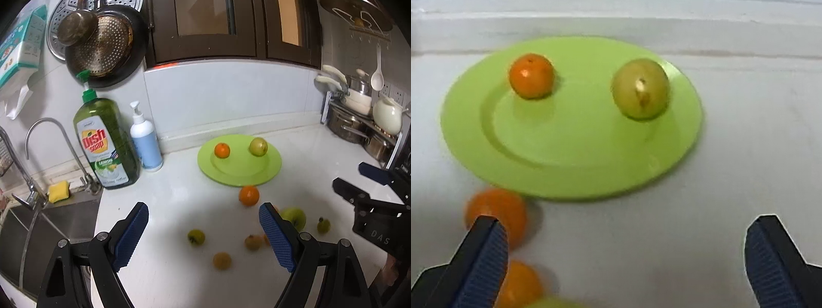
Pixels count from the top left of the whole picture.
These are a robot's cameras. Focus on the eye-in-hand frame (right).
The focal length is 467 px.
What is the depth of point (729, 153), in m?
0.378
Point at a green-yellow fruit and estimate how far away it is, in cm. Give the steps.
Position in the image: (641, 88)
Edges: (627, 62), (655, 118)
Size in the image = √((655 - 627)² + (118 - 62)²) = 63 px
Physical size ≈ 5.1 cm
Depth = focal length × physical size / size in the image = 467 × 5.1 / 63 = 37.8 cm
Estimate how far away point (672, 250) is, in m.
0.296
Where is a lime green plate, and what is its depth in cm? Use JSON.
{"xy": [571, 164], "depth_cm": 35.2}
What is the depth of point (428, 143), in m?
0.369
